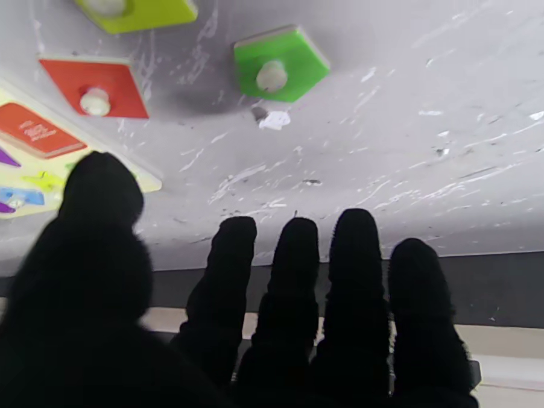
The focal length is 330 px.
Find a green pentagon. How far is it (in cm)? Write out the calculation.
Location: (280, 65)
Opposite edges: (239, 79), (321, 54)
Apparent size = √((321 − 239)² + (79 − 54)²) = 86 px
Physical size ≈ 3.9 cm
Depth = focal length × physical size / apparent size = 330 × 3.9 / 86 = 15.0 cm
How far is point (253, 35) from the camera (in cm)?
13.7
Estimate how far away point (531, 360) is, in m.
0.359
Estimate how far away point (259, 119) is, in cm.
18.8
